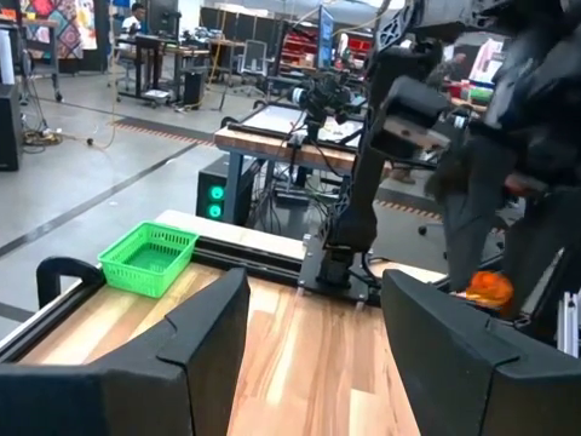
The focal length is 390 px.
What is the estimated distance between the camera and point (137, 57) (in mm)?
5522

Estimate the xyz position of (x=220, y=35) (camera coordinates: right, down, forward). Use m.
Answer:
(-0.950, -2.480, 5.322)

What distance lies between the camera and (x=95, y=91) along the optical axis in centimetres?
594.6

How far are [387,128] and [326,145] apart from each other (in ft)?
5.220

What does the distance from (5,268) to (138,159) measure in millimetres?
2039

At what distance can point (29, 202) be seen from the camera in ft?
8.882

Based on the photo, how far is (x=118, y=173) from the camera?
134.98 inches

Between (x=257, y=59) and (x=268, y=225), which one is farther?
(x=257, y=59)

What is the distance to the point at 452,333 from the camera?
0.072 m

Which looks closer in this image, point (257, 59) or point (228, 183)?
point (228, 183)

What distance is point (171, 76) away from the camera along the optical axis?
5.971 metres

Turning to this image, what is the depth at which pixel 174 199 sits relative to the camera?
314.8cm

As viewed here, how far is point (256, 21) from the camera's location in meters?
5.244

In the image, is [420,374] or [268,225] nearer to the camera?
[420,374]

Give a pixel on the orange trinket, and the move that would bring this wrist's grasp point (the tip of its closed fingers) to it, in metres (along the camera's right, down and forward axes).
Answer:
[488, 288], offset (0.096, 0.017, 0.097)

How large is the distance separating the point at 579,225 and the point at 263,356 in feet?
1.416

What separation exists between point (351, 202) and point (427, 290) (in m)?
0.546

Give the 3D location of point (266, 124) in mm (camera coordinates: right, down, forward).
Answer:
(-119, -467, 1958)
